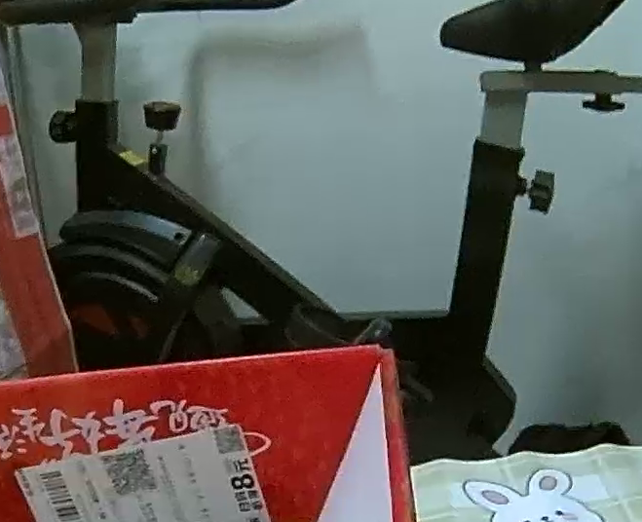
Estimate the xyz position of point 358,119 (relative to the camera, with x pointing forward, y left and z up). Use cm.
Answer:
(122.7, -6.6, 24.3)

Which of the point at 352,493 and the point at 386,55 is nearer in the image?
the point at 352,493

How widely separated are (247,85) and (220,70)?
5.9 cm

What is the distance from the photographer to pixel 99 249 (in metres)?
1.100

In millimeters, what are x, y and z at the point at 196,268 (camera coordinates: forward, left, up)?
(1060, 182, -9)

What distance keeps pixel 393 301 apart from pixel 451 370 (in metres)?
0.319

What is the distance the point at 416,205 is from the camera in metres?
1.234

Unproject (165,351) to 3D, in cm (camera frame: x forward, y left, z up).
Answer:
(110.6, 24.1, -13.8)

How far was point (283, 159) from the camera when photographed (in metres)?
1.286

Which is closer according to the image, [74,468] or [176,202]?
[74,468]

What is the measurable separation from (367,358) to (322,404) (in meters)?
0.031

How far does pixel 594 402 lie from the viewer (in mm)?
1228

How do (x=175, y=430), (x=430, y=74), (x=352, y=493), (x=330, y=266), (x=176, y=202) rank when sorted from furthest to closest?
(x=330, y=266)
(x=430, y=74)
(x=176, y=202)
(x=175, y=430)
(x=352, y=493)

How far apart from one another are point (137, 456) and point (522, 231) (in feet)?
3.129

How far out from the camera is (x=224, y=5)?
1.168m

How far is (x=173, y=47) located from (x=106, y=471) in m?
1.090

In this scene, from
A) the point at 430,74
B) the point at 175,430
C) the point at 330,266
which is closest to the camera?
the point at 175,430

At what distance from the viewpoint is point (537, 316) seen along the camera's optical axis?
47.91 inches

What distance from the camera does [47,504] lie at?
36.0cm

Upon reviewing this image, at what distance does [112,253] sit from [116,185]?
0.106 m

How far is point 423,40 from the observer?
1.162 meters

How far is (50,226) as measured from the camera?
45.77 inches

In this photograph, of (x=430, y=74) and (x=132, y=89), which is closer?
(x=430, y=74)
